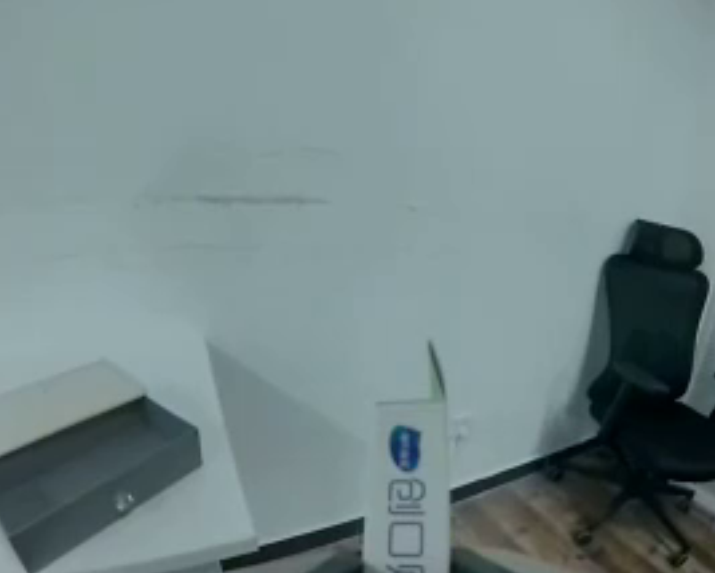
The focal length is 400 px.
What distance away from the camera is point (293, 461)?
0.987 meters

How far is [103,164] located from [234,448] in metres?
0.677

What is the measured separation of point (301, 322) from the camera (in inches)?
36.19

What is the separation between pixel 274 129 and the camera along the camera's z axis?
2.656 ft

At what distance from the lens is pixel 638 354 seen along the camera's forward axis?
4.133ft

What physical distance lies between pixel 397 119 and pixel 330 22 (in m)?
0.249

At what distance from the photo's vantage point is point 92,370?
1.684 ft

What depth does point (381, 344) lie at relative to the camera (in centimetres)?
101.6

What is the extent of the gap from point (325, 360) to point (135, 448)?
55.5 centimetres

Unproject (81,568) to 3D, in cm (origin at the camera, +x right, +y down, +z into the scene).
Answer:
(-25.8, 24.0, 27.3)

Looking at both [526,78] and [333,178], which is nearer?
[333,178]

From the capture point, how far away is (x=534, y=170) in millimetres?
1081

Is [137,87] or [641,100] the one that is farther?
[641,100]

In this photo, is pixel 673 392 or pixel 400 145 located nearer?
pixel 400 145

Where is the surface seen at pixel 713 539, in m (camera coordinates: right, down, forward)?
(1.371, 0.925, 1.005)

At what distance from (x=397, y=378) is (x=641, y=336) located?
95.6cm

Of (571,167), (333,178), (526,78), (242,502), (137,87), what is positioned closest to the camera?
(242,502)

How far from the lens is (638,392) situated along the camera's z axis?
107.2cm

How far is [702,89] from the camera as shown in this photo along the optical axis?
1293 mm

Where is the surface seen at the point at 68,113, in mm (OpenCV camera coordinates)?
(-517, -325, 645)

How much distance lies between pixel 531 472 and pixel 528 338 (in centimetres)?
64.1

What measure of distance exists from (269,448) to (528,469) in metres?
1.087

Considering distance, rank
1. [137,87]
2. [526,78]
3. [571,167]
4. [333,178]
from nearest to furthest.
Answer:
[137,87], [333,178], [526,78], [571,167]
